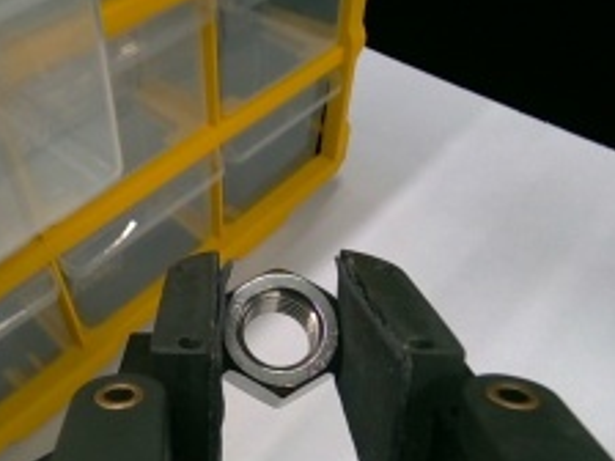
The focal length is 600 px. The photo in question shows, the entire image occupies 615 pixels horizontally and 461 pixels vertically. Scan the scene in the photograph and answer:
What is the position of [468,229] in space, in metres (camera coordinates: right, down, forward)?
(0.118, 0.000, 0.471)

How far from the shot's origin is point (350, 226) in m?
0.46

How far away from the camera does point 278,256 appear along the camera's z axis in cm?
43.6

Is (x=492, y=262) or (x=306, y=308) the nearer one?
(x=306, y=308)

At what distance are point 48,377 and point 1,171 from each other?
8.87 inches

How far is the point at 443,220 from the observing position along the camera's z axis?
1.559 ft

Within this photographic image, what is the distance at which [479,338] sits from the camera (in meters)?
0.40

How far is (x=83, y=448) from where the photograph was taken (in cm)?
5.8

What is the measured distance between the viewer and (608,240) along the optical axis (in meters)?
0.47

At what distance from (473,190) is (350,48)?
16.2 centimetres

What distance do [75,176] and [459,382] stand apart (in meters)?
0.12

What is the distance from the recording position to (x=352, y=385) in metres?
0.09

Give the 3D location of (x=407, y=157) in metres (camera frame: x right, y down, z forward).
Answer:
(0.082, -0.060, 0.523)

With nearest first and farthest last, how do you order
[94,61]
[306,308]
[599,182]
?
[306,308], [94,61], [599,182]

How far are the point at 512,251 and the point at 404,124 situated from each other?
15.8cm

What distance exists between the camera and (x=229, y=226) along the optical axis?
1.375ft

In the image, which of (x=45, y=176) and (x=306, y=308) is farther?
(x=45, y=176)

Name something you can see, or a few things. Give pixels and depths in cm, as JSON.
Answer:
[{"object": "steel hex nut", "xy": [278, 341], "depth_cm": 38.5}]
